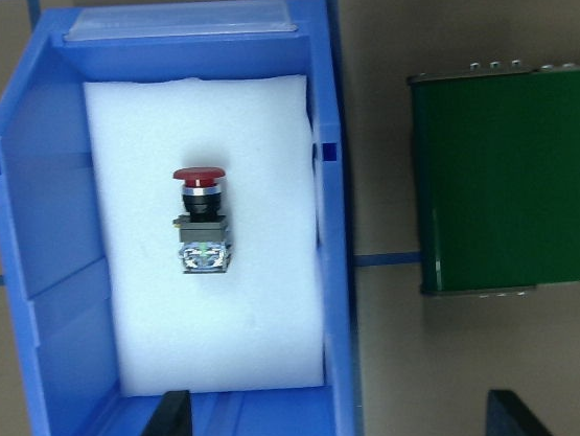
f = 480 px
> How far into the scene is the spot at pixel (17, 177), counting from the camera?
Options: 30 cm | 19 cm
30 cm
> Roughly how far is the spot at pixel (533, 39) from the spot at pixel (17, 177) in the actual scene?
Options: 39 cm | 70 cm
39 cm
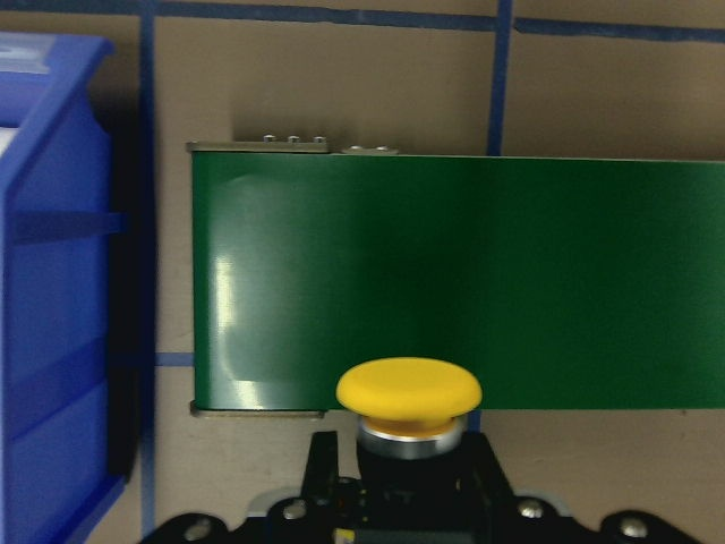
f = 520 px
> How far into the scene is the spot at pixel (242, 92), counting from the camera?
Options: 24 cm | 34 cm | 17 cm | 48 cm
34 cm
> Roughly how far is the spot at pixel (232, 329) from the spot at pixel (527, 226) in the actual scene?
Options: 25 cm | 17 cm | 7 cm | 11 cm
17 cm
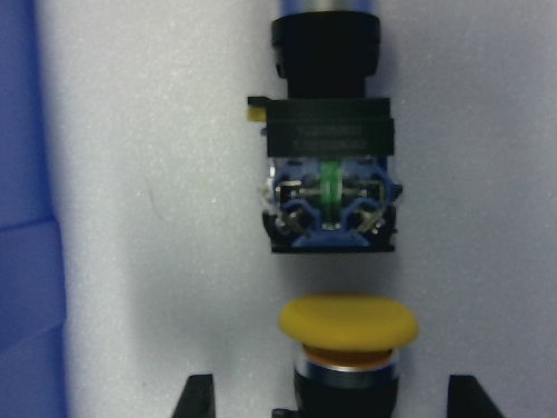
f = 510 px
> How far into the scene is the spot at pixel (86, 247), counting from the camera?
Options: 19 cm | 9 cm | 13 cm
19 cm
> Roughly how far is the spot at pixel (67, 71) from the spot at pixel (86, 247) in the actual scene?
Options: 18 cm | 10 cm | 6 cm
6 cm
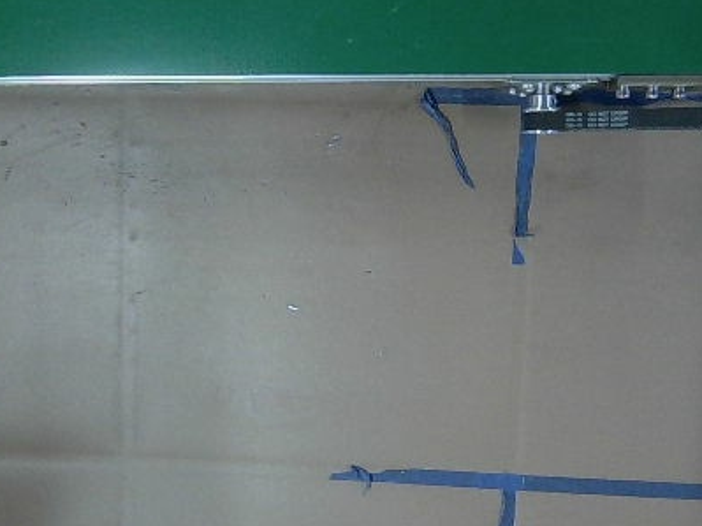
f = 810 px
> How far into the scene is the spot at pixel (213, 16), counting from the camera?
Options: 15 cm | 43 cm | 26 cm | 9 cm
43 cm
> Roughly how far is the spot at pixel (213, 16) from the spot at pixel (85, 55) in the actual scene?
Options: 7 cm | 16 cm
7 cm
